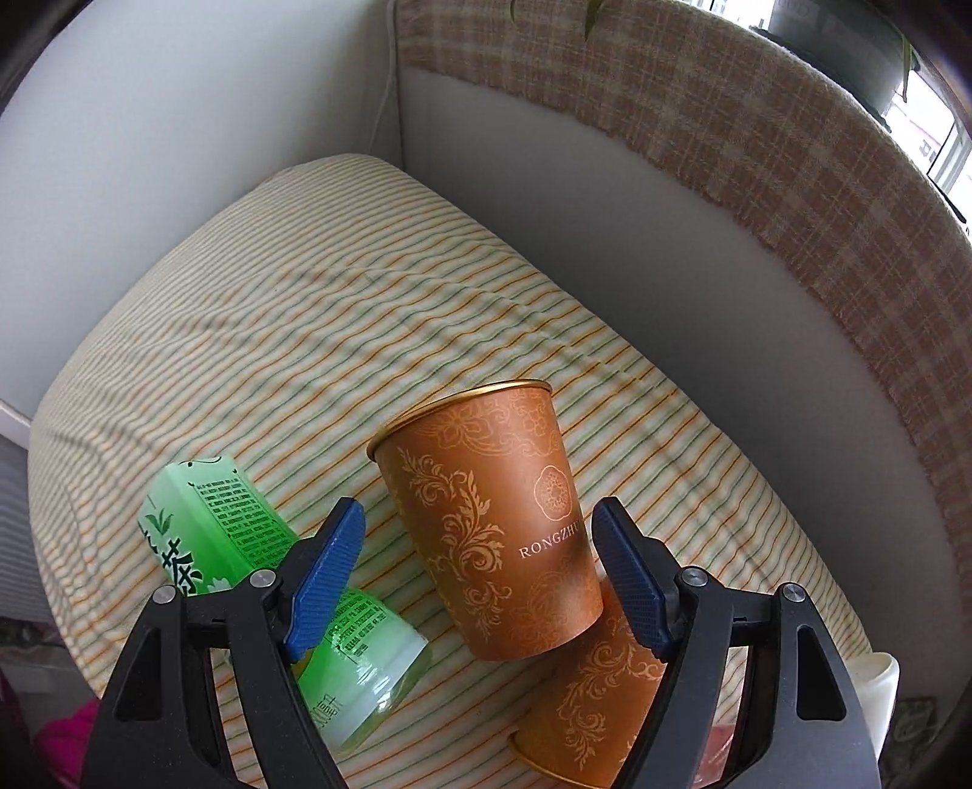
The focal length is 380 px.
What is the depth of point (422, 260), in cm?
22.1
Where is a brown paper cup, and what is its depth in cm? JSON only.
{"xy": [474, 467], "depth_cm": 10.6}
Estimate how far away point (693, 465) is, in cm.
17.5
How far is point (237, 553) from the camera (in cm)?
9.7
